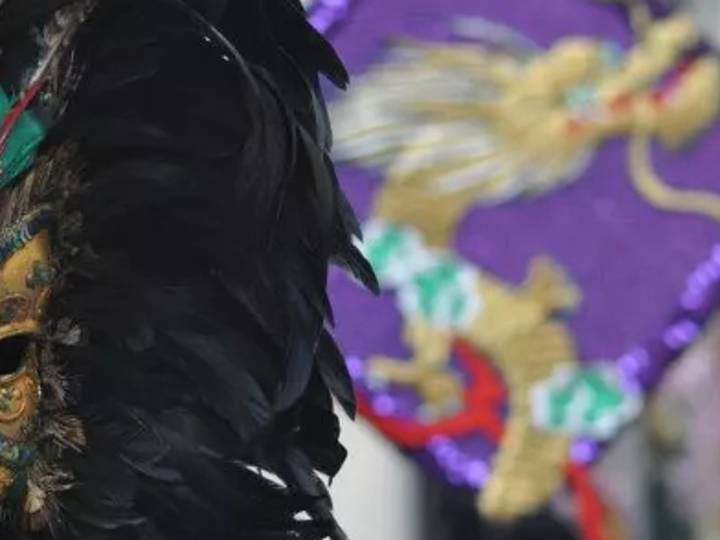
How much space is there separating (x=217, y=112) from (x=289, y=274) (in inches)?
3.7

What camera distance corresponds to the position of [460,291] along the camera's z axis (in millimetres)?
4898

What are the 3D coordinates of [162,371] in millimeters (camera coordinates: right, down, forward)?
(-87, 45, 3427)

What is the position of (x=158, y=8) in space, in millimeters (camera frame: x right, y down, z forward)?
(-86, -112, 3340)

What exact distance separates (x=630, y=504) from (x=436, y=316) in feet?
2.44

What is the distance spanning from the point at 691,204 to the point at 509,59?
6.1 inches

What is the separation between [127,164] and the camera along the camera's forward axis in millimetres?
3385

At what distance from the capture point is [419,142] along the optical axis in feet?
16.1

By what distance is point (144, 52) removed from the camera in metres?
3.36

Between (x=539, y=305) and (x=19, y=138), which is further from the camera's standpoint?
(x=539, y=305)

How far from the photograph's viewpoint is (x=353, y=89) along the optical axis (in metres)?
4.84

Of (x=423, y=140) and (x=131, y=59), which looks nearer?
(x=131, y=59)

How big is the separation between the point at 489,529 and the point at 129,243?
148cm

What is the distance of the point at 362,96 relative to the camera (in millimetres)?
4857

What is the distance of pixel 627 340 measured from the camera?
496 cm

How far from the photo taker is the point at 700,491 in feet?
18.4

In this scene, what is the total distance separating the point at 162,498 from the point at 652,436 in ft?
7.29

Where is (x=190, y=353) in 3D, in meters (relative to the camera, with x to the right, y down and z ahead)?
(-0.07, 0.04, 3.41)

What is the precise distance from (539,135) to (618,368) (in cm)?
16

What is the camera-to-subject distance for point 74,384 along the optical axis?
3390 millimetres
